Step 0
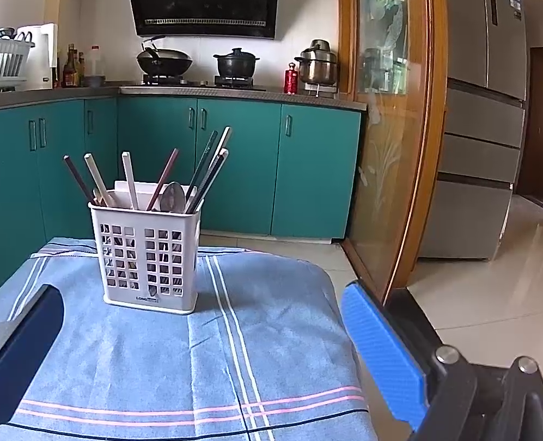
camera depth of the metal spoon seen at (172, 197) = 0.43 metres
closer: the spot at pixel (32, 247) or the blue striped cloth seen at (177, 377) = The blue striped cloth seen at (177, 377)
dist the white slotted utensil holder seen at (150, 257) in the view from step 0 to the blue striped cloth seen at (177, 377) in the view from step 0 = 0.16 metres
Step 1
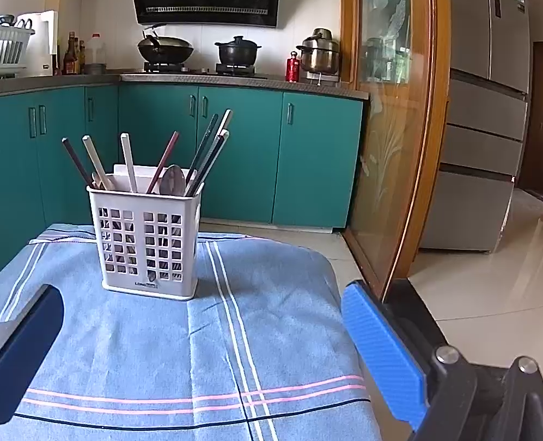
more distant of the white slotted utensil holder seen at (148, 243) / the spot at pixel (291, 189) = The spot at pixel (291, 189)
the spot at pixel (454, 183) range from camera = 1.62 metres
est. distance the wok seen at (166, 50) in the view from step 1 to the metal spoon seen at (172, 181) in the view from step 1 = 1.48 metres
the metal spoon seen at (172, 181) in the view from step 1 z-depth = 0.42 metres
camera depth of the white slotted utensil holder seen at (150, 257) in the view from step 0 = 0.42 metres
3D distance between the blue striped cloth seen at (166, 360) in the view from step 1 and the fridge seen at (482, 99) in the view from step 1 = 1.86 metres
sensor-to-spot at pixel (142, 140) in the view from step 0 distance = 1.61 metres
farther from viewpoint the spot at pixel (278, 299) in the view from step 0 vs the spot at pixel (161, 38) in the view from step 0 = The spot at pixel (161, 38) in the view from step 0
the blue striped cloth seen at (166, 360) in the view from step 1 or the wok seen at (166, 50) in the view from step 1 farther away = The wok
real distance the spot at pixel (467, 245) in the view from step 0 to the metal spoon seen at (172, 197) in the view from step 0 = 1.89 metres
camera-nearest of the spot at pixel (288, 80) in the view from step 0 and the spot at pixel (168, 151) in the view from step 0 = The spot at pixel (168, 151) in the view from step 0
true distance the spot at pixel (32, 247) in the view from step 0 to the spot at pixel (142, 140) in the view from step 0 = 0.88 metres
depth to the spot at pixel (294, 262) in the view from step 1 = 0.57 metres
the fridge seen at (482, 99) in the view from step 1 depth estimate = 1.46 metres
